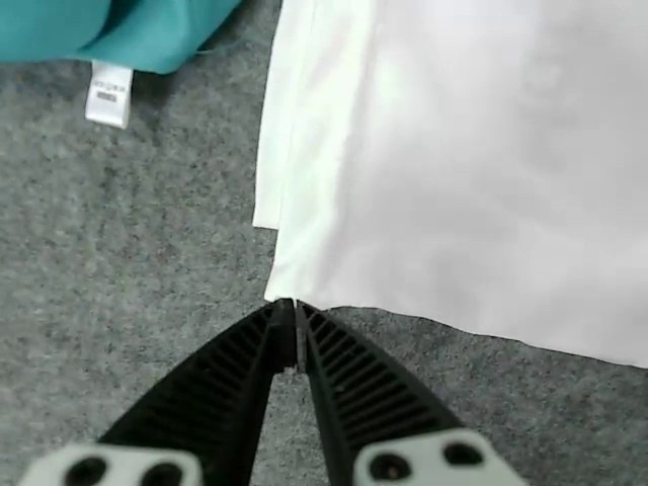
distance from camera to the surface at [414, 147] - 5.8 in
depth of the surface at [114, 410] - 7.4 in
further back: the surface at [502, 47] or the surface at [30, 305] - The surface at [30, 305]
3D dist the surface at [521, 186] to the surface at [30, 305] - 7.0 in
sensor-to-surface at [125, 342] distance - 6.9 in
